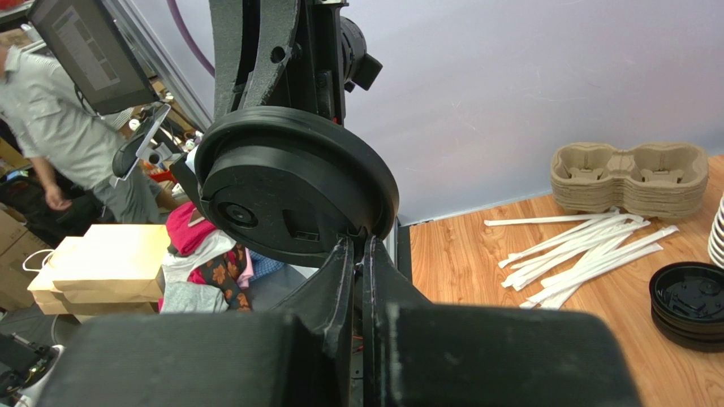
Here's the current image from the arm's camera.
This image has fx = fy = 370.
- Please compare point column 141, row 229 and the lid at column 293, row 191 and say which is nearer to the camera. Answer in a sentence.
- Of point column 141, row 229 and the lid at column 293, row 191, the one in front from the camera's view is the lid at column 293, row 191.
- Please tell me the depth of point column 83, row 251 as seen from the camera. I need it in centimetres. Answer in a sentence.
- Looking through the camera, point column 83, row 251 is about 108.6 cm away.
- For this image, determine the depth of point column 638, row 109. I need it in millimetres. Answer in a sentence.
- From where the picture was taken, point column 638, row 109 is about 696 mm away.
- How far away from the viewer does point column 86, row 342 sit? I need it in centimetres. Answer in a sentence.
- The camera sees point column 86, row 342 at a depth of 3.3 cm.
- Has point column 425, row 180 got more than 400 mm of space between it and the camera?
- yes
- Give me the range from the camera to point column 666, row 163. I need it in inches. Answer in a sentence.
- The z-distance from the camera to point column 666, row 163 is 23.8 in.
